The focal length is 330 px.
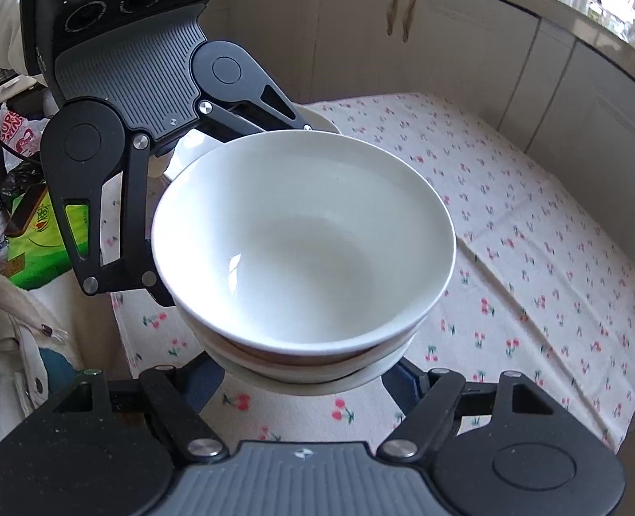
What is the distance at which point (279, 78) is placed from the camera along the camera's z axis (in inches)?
52.53

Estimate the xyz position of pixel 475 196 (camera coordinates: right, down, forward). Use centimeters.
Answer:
(18.6, -7.4, 35.4)

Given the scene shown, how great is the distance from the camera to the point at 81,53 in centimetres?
10.1

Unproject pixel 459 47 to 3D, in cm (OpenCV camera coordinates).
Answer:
(34.5, -51.1, 62.6)

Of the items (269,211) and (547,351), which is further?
(547,351)

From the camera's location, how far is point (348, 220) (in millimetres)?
148

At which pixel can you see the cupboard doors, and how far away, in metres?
(461, 42), 0.612 metres

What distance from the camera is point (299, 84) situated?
4.088ft

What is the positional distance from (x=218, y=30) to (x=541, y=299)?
6.182ft

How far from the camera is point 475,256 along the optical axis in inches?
11.23

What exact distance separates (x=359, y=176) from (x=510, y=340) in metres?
0.202

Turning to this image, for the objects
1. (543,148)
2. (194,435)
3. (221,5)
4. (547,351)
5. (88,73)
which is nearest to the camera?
(194,435)

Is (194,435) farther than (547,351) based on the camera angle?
No

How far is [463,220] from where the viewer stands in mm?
325

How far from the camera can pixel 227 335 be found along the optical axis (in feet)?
0.263

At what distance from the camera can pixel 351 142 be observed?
13.9cm

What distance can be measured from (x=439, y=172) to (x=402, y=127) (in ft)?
0.336

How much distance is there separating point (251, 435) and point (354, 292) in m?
0.118
